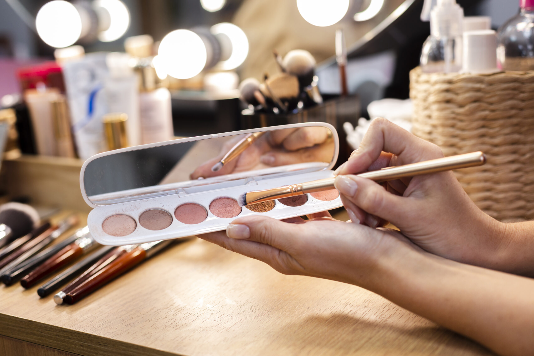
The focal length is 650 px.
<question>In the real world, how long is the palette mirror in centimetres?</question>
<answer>Maybe 18.8cm.</answer>
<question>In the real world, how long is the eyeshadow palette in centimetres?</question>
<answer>Maybe 18.5cm.</answer>
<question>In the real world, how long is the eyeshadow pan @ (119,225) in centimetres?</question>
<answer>Maybe 2.5cm.</answer>
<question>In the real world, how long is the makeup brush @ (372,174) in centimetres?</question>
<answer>Maybe 15.6cm.</answer>
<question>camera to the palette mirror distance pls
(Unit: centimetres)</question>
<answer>48.2cm, roughly.</answer>
